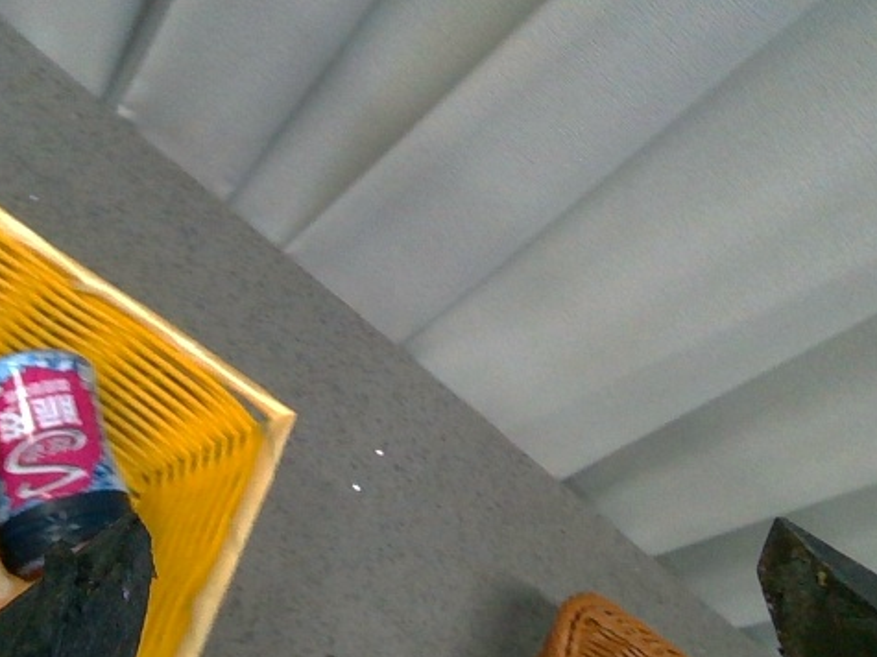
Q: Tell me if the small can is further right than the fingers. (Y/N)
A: N.
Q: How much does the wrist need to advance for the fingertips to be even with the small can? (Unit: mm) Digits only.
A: 143
